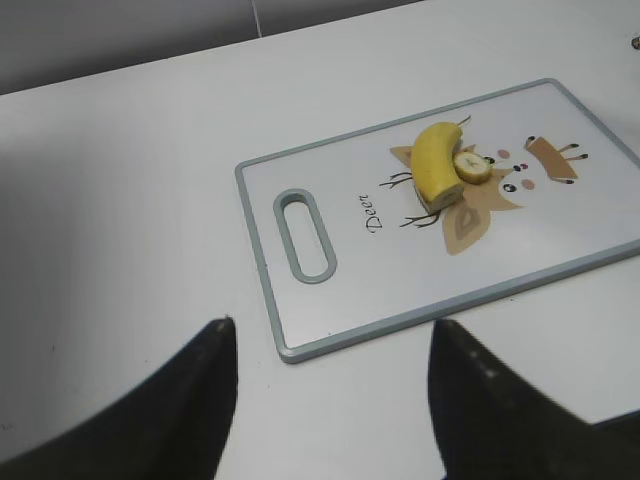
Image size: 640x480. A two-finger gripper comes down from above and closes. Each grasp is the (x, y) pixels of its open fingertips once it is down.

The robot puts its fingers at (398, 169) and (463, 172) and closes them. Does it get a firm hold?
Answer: Yes

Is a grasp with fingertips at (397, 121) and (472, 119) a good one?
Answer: No

